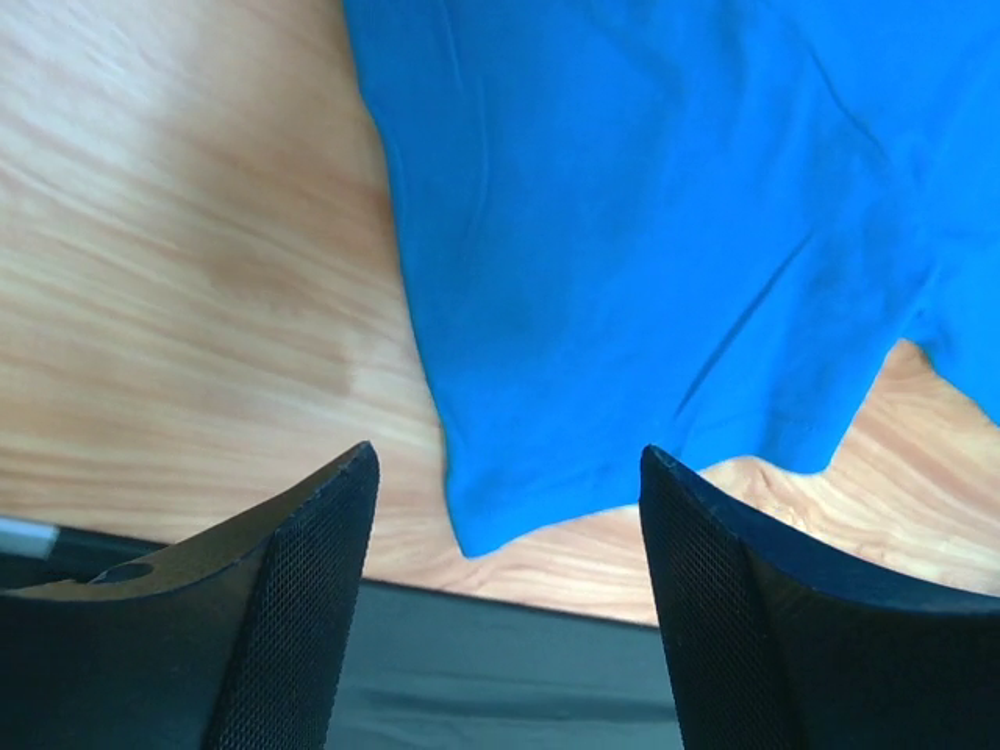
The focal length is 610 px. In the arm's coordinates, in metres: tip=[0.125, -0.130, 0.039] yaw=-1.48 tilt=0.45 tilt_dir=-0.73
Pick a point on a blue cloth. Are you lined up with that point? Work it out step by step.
Blue cloth: at (682, 211)
Where the gripper would land: (469, 395)
Offset right in the image ≈ 0.061 m
Offset up in the image ≈ 0.048 m
Image right, in the arm's axes = (cos(yaw), sin(yaw)) = (cos(-1.48), sin(-1.48)) = (0.091, -0.996)
Image up, in the arm's axes = (-sin(yaw), cos(yaw)) = (0.996, 0.091)
Move = offset right * image right + offset up * image up = 0.061 * (0.091, -0.996) + 0.048 * (0.996, 0.091) = (0.053, -0.056) m
Target = tip + move = (0.125, -0.130) + (0.053, -0.056) = (0.178, -0.186) m
Distance to move = sqrt(0.053^2 + (-0.056)^2) = 0.077 m
Lined up (within 0.02 m)? 0.077 >= 0.02, so no
